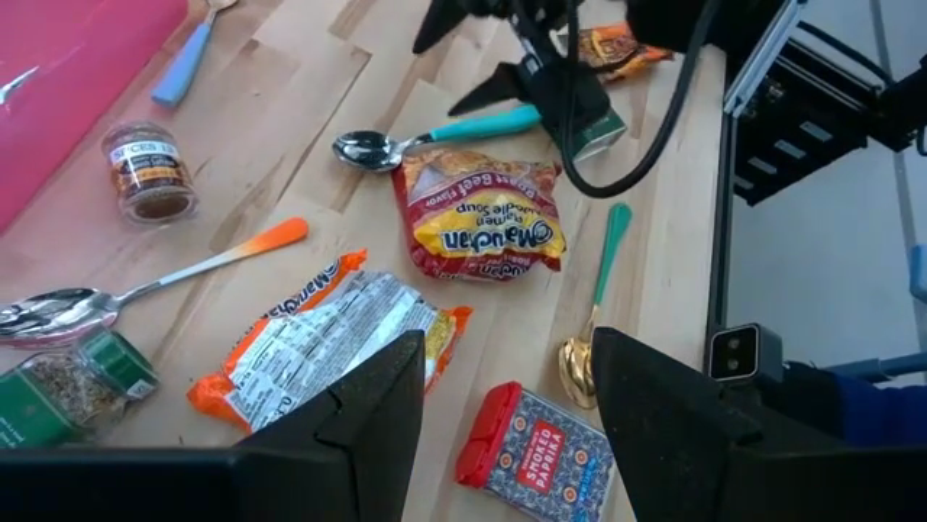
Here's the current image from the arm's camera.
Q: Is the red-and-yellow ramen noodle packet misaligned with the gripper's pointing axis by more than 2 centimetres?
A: Yes
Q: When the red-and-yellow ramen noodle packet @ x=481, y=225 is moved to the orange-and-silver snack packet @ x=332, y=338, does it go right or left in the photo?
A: Left
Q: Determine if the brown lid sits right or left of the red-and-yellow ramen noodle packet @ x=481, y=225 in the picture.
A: Left
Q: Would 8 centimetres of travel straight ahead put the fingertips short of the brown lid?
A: Yes
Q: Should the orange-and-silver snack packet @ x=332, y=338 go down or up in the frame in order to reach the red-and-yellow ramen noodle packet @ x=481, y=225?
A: Up
